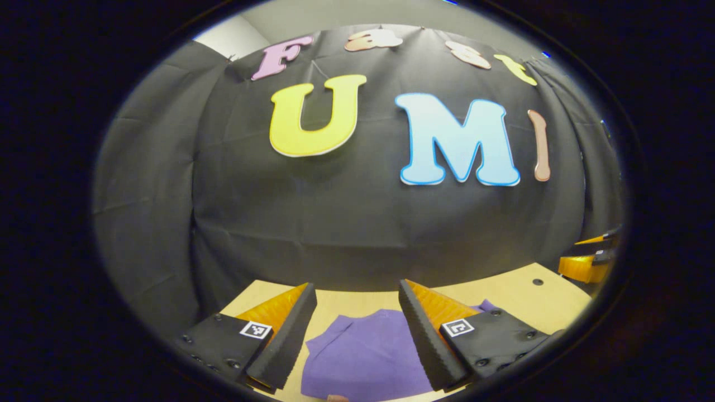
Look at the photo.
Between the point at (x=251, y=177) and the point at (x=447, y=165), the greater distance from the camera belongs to the point at (x=251, y=177).
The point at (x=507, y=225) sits 45 cm from the camera.
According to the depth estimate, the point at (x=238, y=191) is 55 cm from the camera.
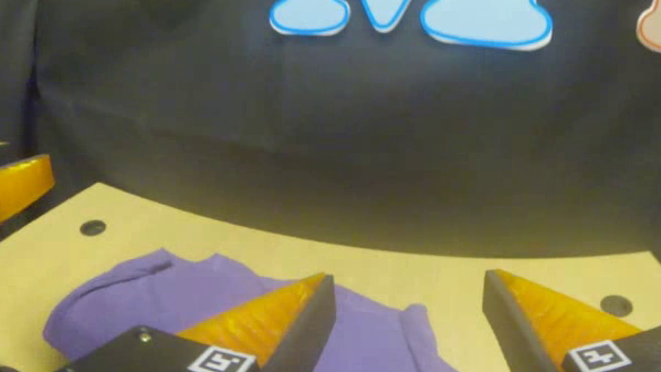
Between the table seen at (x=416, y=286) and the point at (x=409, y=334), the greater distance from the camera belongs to the table seen at (x=416, y=286).
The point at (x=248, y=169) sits 53 cm from the camera.
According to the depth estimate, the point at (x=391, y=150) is 44 cm from the camera.
